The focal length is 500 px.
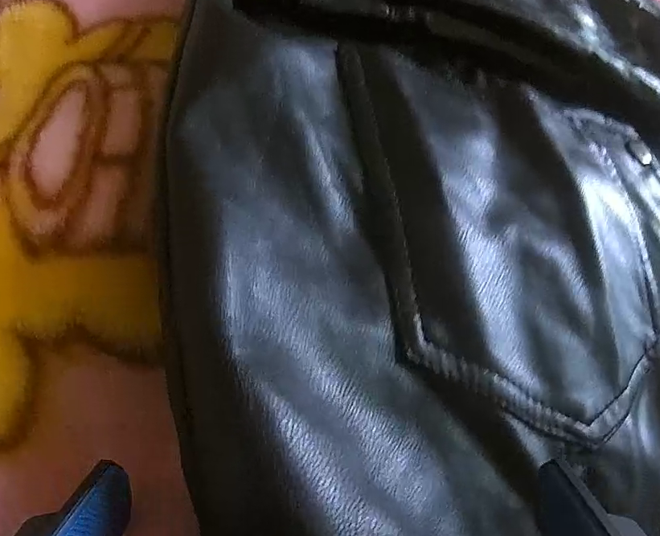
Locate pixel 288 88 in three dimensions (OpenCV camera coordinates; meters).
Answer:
(-0.013, -0.056, 0.146)

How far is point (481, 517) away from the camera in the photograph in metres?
0.11

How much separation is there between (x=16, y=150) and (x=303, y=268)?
94 millimetres

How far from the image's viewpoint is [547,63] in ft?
0.73

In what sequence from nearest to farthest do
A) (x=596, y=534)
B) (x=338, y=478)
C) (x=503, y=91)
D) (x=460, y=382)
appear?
1. (x=596, y=534)
2. (x=338, y=478)
3. (x=460, y=382)
4. (x=503, y=91)

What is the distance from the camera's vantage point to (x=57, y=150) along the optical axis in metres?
0.13

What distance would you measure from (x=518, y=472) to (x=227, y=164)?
112 millimetres

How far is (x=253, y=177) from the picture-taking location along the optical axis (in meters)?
0.12

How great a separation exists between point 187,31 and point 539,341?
148 millimetres

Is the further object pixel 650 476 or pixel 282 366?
pixel 650 476

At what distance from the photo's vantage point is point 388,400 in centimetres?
11.2

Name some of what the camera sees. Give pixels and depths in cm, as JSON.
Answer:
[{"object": "black leather jacket", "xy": [448, 302], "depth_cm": 13.1}]

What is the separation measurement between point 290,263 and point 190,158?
0.124 ft

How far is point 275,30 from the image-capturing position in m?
0.17

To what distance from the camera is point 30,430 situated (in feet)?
0.32

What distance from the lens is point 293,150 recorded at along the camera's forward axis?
135 millimetres

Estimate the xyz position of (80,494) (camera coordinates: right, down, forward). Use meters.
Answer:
(-0.051, 0.044, 0.083)

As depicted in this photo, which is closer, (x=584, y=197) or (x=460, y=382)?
(x=460, y=382)
